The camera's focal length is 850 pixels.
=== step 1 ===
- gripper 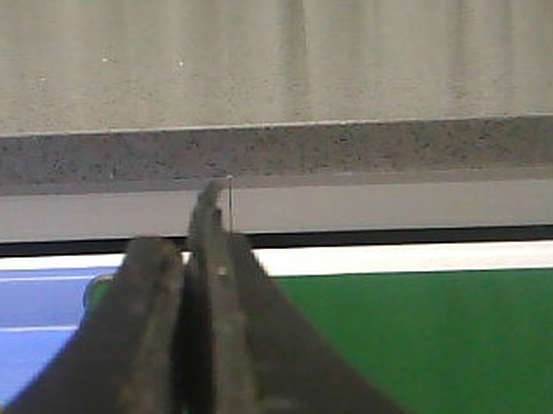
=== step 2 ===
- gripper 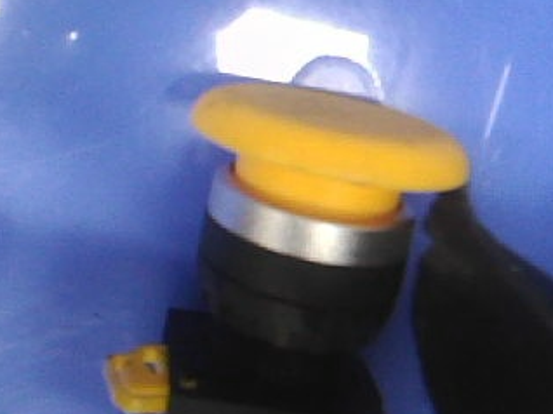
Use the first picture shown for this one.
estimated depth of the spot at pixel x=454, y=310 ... 417 mm
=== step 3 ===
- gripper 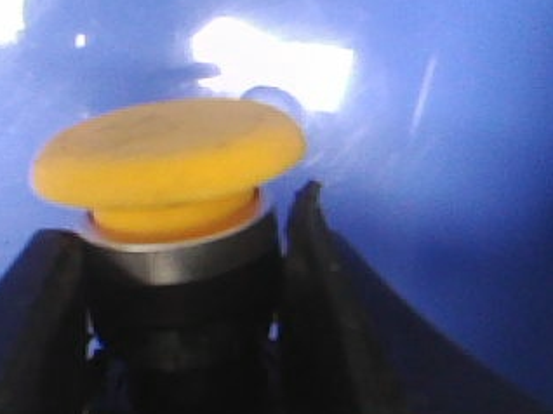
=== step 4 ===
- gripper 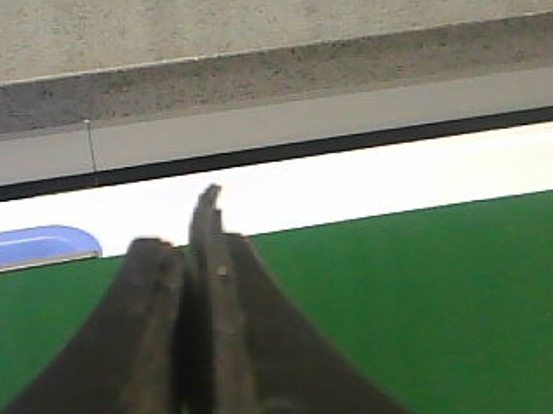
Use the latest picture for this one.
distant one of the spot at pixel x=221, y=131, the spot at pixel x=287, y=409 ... the spot at pixel x=221, y=131
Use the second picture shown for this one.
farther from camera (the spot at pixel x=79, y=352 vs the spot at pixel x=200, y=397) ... the spot at pixel x=79, y=352
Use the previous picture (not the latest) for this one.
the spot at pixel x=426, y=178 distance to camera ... 187 mm
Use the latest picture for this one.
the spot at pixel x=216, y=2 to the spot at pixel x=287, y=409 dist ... 611 mm
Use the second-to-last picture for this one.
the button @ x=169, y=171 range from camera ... 107 mm
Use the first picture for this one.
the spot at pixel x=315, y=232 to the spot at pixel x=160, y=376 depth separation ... 555 mm
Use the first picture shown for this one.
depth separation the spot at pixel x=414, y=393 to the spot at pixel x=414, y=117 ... 241 mm
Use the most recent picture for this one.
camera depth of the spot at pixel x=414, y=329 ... 393 mm
